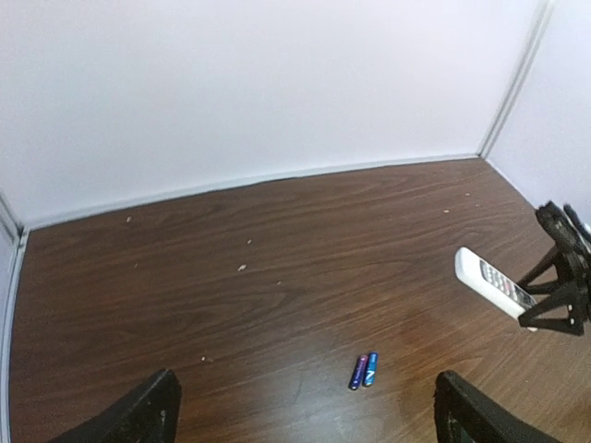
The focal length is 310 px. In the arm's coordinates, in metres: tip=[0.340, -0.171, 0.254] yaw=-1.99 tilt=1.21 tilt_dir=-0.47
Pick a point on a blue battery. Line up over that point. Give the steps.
Blue battery: pixel (372, 357)
Where the gripper would land: below the picture
Error right in the picture: about 0.112 m
Error up in the picture: about 0.110 m
Picture right, in the arm's axes = (cos(yaw), sin(yaw)) = (cos(-1.99), sin(-1.99)) = (-0.407, -0.913)
Picture up, in the arm's axes = (-sin(yaw), cos(yaw)) = (0.913, -0.407)
Move = error right * picture right + error up * picture up = 0.112 * (-0.407, -0.913) + 0.110 * (0.913, -0.407) = (0.055, -0.147) m
New position = tip + move = (0.340, -0.171) + (0.055, -0.147) = (0.395, -0.318) m
Distance to move = sqrt(0.055^2 + (-0.147)^2) = 0.157 m
Lined up before moving (within 0.02 m)? 0.157 >= 0.02, so no
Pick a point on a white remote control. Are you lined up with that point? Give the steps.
White remote control: pixel (475, 272)
Where the gripper would land: below the picture
Error right in the picture: about 0.200 m
Error up in the picture: about 0.154 m
Picture right, in the arm's axes = (cos(yaw), sin(yaw)) = (cos(-1.99), sin(-1.99)) = (-0.407, -0.913)
Picture up, in the arm's axes = (-sin(yaw), cos(yaw)) = (0.913, -0.407)
Move = error right * picture right + error up * picture up = 0.200 * (-0.407, -0.913) + 0.154 * (0.913, -0.407) = (0.059, -0.245) m
New position = tip + move = (0.340, -0.171) + (0.059, -0.245) = (0.399, -0.416) m
Distance to move = sqrt(0.059^2 + (-0.245)^2) = 0.252 m
Lined up (within 0.02 m)? 0.252 >= 0.02, so no
